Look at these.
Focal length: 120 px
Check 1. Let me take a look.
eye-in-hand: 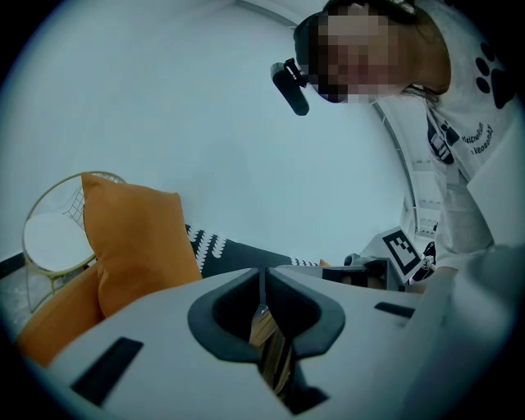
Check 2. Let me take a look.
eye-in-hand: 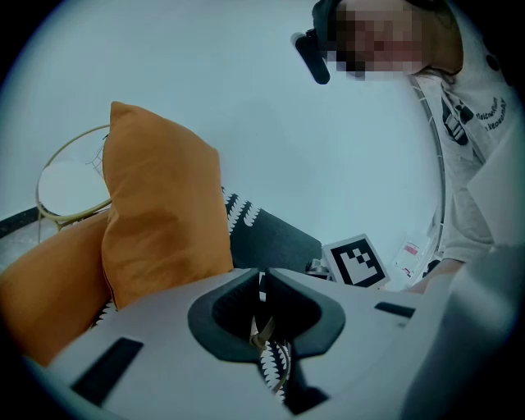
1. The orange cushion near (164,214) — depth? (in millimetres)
The camera depth at the orange cushion near (164,214) is 181 millimetres.
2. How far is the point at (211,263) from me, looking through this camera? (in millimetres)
The estimated depth of the point at (211,263) from the camera is 289 millimetres.
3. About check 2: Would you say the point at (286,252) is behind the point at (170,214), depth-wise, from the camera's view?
yes
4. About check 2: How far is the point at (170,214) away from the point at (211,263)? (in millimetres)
The estimated distance from the point at (211,263) to the point at (170,214) is 165 millimetres.
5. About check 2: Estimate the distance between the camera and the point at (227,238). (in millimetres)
From the lens, the point at (227,238) is about 391 millimetres away.
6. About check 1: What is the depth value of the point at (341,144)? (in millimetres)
From where the picture was taken, the point at (341,144) is about 860 millimetres away.
